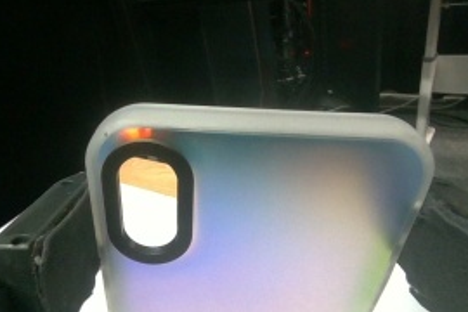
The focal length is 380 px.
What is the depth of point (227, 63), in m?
1.490
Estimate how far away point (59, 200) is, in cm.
8.0
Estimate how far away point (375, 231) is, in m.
0.079
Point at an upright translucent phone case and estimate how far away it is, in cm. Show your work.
Pixel: (259, 252)
Edges: (97, 242), (404, 242)
Size in pixels = 404 - 97 = 307 px
Actual size ≈ 6.6 cm
Distance = focal length * actual size / size in pixels = 380 * 6.6 / 307 = 8.2 cm
